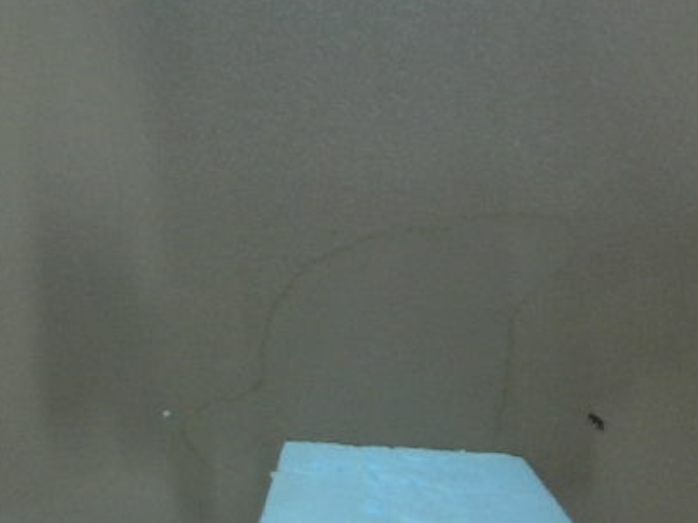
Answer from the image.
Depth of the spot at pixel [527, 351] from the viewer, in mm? 195
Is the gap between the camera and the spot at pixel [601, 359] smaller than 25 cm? Yes
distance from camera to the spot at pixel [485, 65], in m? 0.191
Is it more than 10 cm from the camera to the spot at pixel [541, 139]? Yes
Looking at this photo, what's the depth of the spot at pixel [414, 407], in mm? 196
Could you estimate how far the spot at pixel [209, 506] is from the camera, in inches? 7.8
